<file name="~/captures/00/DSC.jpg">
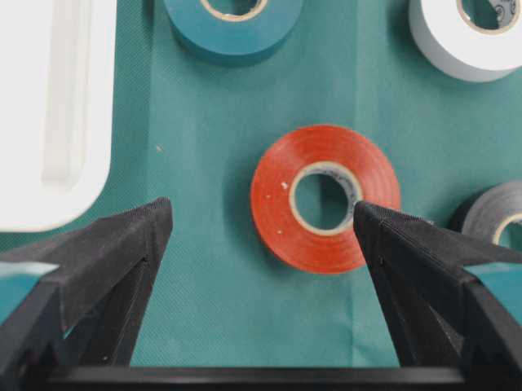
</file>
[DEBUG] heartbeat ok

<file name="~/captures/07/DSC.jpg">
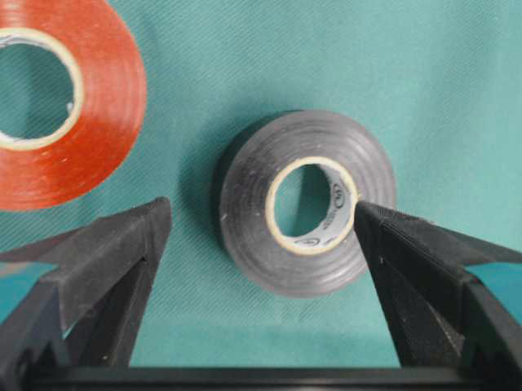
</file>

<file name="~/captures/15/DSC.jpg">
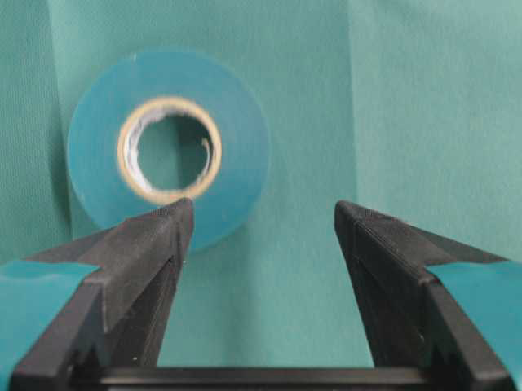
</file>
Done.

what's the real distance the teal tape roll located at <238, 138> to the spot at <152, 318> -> About 7.2 centimeters apart.
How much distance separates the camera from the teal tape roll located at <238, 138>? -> Maybe 17.9 centimeters.
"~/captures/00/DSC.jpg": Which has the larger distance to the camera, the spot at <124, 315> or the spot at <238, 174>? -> That's the spot at <238, 174>.
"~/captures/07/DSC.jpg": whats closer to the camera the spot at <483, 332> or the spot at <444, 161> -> I'd say the spot at <483, 332>.
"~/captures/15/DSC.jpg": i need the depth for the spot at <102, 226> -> 17.9 centimeters.
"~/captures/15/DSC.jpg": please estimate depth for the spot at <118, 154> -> The spot at <118, 154> sits about 17.9 centimeters away.
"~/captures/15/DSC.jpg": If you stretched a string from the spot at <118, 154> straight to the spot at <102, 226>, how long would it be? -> roughly 2.5 centimeters
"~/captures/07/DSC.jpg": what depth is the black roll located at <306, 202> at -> 21.0 centimeters or so.
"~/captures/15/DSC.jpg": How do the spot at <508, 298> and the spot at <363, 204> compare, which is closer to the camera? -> It's the spot at <508, 298>.
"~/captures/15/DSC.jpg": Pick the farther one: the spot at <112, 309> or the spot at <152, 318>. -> The spot at <152, 318> is farther.
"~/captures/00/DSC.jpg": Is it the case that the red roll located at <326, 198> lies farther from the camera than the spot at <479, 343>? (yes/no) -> yes
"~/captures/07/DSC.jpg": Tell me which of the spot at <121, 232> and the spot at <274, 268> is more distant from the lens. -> I'd go with the spot at <274, 268>.
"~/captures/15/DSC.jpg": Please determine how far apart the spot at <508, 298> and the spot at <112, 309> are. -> Best guess: 7.2 centimeters.
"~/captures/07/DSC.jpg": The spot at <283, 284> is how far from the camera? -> Estimated at 19.3 centimeters.
